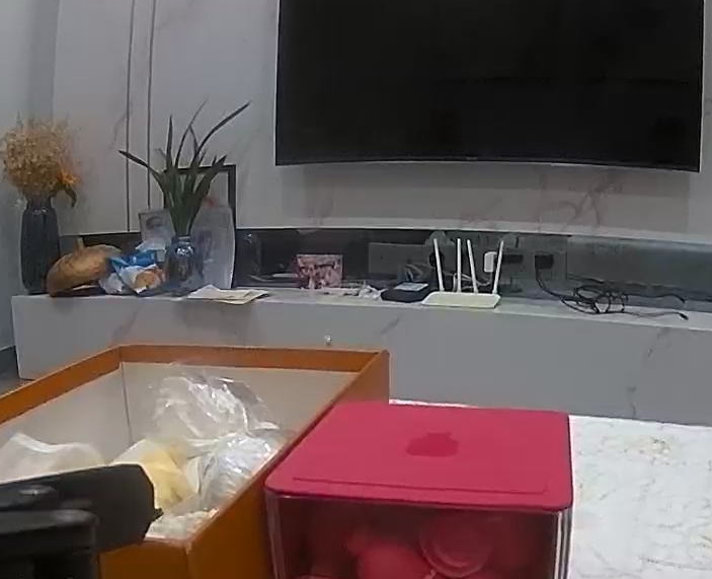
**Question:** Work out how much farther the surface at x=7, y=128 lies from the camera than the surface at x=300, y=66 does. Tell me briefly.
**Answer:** I'd say 0.50m.

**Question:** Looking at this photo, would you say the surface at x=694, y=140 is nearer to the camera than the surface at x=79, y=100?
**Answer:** yes

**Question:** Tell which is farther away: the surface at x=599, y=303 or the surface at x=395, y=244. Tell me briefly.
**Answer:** It would be the surface at x=395, y=244.

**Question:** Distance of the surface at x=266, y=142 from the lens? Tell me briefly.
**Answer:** The surface at x=266, y=142 sits about 2.36m away.

